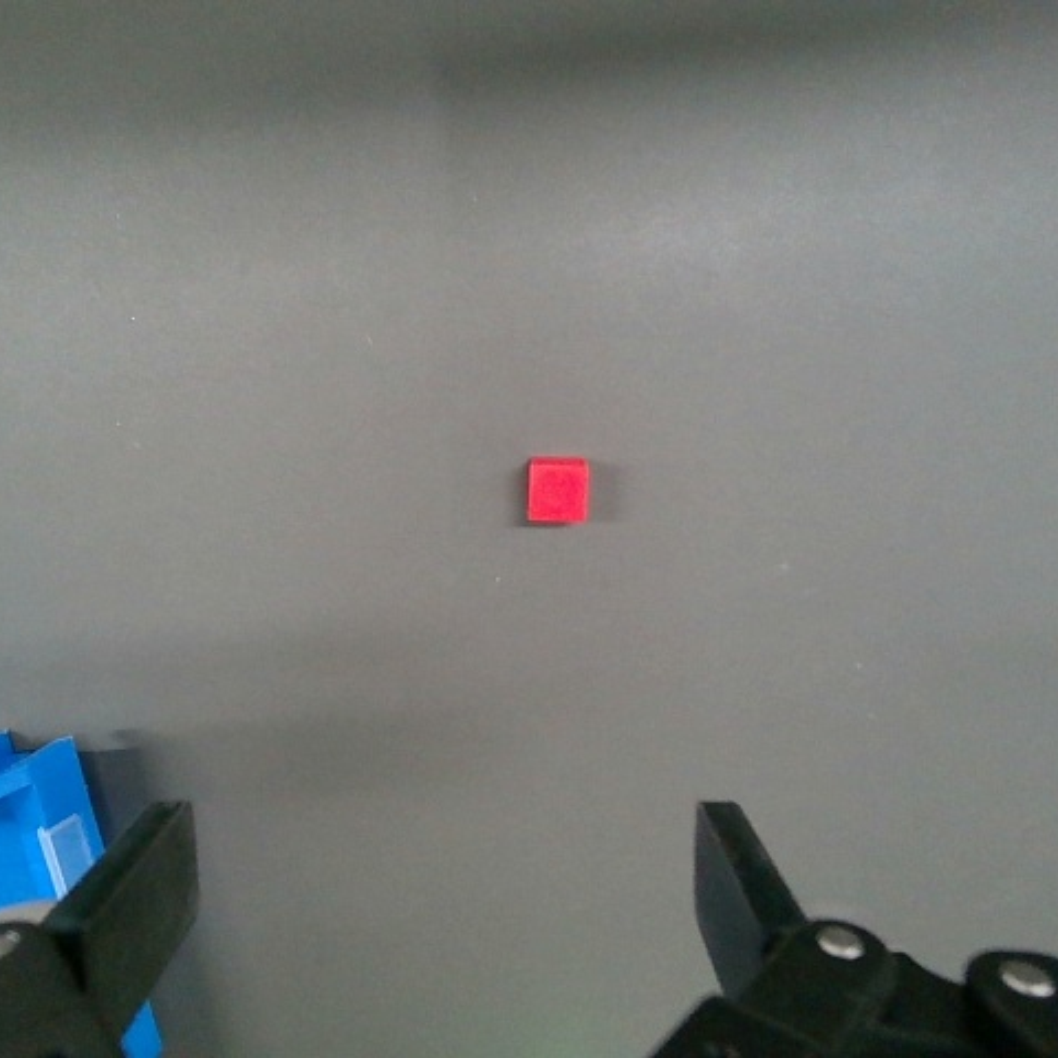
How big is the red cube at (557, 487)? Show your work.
True size ≈ 4.0 cm
Edges: (557, 457), (557, 521)
Size in pixels = 521 - 457 = 64 px
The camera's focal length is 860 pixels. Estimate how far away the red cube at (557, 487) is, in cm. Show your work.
Depth = focal length × true size / size in pixels = 860 × 4.0 / 64 = 53.8 cm
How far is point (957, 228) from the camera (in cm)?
52.1
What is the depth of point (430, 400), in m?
0.556
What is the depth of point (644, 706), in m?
0.587
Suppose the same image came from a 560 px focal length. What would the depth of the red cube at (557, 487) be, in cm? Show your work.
Depth = focal length × true size / size in pixels = 560 × 4.0 / 64 = 35.0 cm
